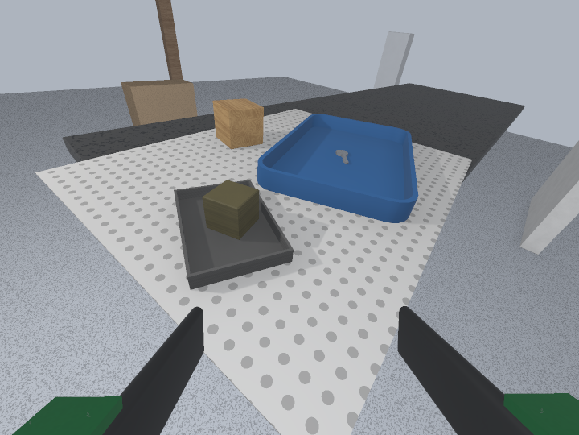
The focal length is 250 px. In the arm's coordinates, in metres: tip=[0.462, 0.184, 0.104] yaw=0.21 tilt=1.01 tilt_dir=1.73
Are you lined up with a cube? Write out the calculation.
Cube: pixel (232, 209)
Where the gripper would land, going straight down: (289, 383)
Offset right in the picture ≈ -0.053 m
Offset up in the picture ≈ 0.121 m
Picture right, in the arm's axes = (cos(yaw), sin(yaw)) = (cos(0.21), sin(0.21)) = (0.978, 0.208)
Picture up, in the arm's axes = (-sin(yaw), cos(yaw)) = (-0.208, 0.978)
Move = offset right × picture right + offset up × picture up = -0.053 × (0.978, 0.208) + 0.121 × (-0.208, 0.978) = (-0.077, 0.107) m
Target = tip + move = (0.462, 0.184) + (-0.077, 0.107) = (0.385, 0.291) m
Length of the move = √((-0.077)² + 0.107²) = 0.132 m
Lined up (within 0.02 m)? 0.132 ≥ 0.02, so no
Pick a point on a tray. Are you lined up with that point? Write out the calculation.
Tray: pixel (225, 246)
Where the gripper would land, going straight down: (289, 383)
Offset right in the picture ≈ -0.060 m
Offset up in the picture ≈ 0.109 m
Picture right, in the arm's axes = (cos(yaw), sin(yaw)) = (cos(0.21), sin(0.21)) = (0.978, 0.208)
Picture up, in the arm's axes = (-sin(yaw), cos(yaw)) = (-0.208, 0.978)
Move = offset right × picture right + offset up × picture up = -0.060 × (0.978, 0.208) + 0.109 × (-0.208, 0.978) = (-0.081, 0.094) m
Target = tip + move = (0.462, 0.184) + (-0.081, 0.094) = (0.381, 0.278) m
Length of the move = √((-0.081)² + 0.094²) = 0.124 m
Lined up (within 0.02 m)? 0.124 ≥ 0.02, so no
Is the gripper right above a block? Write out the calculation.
Block: pixel (239, 122)
Where the gripper would land, going straight down: (289, 383)
Offset right in the picture ≈ -0.083 m
Offset up in the picture ≈ 0.351 m
Picture right, in the arm's axes = (cos(yaw), sin(yaw)) = (cos(0.21), sin(0.21)) = (0.978, 0.208)
Picture up, in the arm's axes = (-sin(yaw), cos(yaw)) = (-0.208, 0.978)
Move = offset right × picture right + offset up × picture up = -0.083 × (0.978, 0.208) + 0.351 × (-0.208, 0.978) = (-0.154, 0.326) m
Target = tip + move = (0.462, 0.184) + (-0.154, 0.326) = (0.308, 0.510) m
Length of the move = √((-0.154)² + 0.326²) = 0.361 m
Lined up (within 0.02 m)? 0.361 ≥ 0.02, so no
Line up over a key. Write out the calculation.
Key: pixel (342, 155)
Where the gripper would land, going straight down: (289, 383)
Offset right in the picture ≈ 0.093 m
Offset up in the picture ≈ 0.340 m
Picture right, in the arm's axes = (cos(yaw), sin(yaw)) = (cos(0.21), sin(0.21)) = (0.978, 0.208)
Picture up, in the arm's axes = (-sin(yaw), cos(yaw)) = (-0.208, 0.978)
Move = offset right × picture right + offset up × picture up = 0.093 × (0.978, 0.208) + 0.340 × (-0.208, 0.978) = (0.020, 0.352) m
Target = tip + move = (0.462, 0.184) + (0.020, 0.352) = (0.482, 0.536) m
Length of the move = √(0.020² + 0.352²) = 0.353 m
Lined up before moving (within 0.02 m)? 0.353 ≥ 0.02, so no
